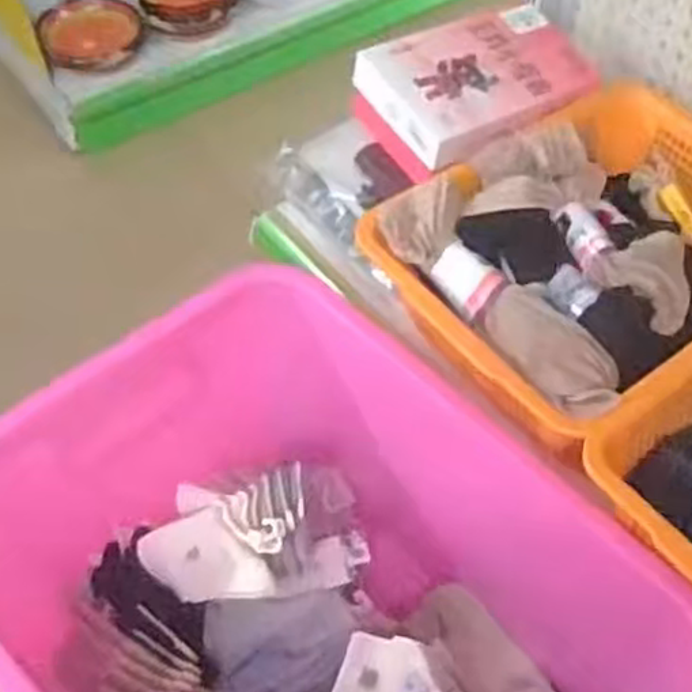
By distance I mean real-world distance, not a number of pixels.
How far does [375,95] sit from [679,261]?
319 mm

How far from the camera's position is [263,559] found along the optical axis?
845 mm

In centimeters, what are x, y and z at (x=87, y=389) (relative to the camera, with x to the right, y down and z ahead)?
(-21.9, 3.9, 82.8)

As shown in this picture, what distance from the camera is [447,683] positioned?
2.769ft

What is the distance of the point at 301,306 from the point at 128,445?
0.203m

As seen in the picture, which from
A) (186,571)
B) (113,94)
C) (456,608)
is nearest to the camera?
(186,571)

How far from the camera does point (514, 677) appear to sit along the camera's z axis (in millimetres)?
914

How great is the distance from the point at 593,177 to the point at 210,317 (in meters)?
0.376

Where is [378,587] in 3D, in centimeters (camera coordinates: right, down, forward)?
(3.7, 26.7, 101.2)

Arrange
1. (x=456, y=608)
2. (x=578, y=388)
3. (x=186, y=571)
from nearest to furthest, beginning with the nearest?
(x=578, y=388)
(x=186, y=571)
(x=456, y=608)

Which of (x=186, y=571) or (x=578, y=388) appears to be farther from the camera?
(x=186, y=571)

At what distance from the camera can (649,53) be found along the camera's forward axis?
3.239 ft

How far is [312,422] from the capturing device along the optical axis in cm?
96.3

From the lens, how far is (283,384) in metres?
0.934

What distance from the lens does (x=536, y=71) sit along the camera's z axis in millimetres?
911

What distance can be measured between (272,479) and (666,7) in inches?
24.15

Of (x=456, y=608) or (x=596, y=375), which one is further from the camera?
(x=456, y=608)

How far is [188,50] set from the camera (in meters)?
1.796

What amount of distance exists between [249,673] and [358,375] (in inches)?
11.76

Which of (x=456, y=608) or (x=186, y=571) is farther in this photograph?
(x=456, y=608)

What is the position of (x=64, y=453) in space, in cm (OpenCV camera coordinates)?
(-24.0, 9.5, 83.2)

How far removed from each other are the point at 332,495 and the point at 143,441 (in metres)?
0.216

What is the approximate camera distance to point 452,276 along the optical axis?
78.3 cm
